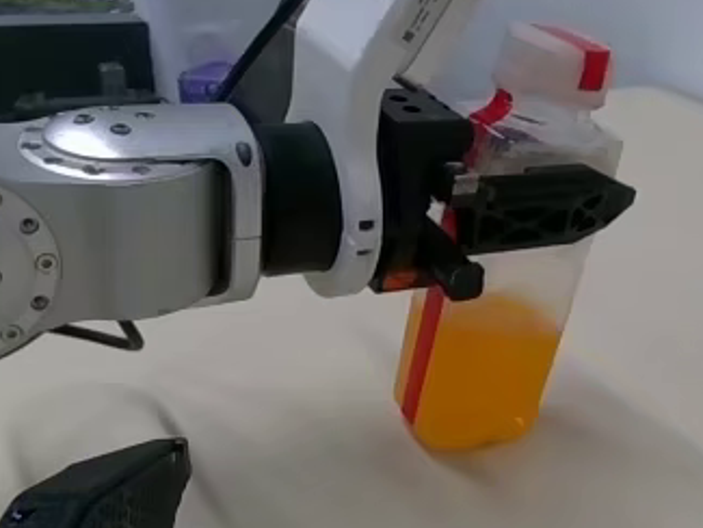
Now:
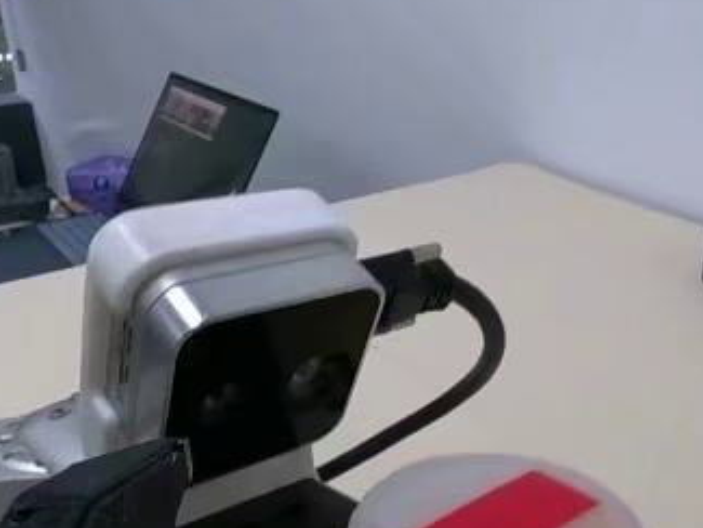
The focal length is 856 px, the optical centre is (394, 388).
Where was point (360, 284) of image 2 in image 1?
moved
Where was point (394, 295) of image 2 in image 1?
moved
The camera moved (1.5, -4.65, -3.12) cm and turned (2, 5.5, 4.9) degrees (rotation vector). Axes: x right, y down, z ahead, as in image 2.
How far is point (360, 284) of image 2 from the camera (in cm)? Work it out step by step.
Same point in image 1: it moved, so can't triangulate
Depth ≈ 15.4 cm
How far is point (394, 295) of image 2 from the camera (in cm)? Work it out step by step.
Same point in image 1: it moved, so can't triangulate
Depth ≈ 18.1 cm
